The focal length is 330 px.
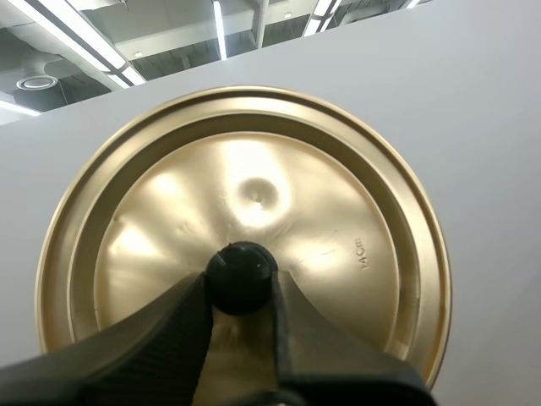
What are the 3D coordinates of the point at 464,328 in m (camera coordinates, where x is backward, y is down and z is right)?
(-0.439, 0.171, 0.254)

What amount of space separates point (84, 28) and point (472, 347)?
2332 millimetres

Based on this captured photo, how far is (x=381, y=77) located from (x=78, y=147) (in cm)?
39.2

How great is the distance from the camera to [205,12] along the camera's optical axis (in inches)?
102.25

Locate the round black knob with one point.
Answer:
(241, 272)

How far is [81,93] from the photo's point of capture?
2693 millimetres

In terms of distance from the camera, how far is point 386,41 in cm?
44.2

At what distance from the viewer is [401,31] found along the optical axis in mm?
447

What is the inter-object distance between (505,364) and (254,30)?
3438 millimetres

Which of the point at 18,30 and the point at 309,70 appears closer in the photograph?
the point at 309,70

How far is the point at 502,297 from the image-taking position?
1.451 ft

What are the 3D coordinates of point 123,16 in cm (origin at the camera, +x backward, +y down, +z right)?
(-224.2, -128.1, -105.2)

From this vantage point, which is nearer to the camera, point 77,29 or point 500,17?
point 500,17

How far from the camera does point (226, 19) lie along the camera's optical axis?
285.2 cm

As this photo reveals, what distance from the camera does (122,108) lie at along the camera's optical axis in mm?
412

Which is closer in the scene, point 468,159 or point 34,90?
point 468,159

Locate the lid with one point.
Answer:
[254, 181]

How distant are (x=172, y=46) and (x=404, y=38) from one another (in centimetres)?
299.5

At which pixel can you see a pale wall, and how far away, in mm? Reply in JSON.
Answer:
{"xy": [490, 101], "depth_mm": 427}

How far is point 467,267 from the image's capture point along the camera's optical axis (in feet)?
1.399
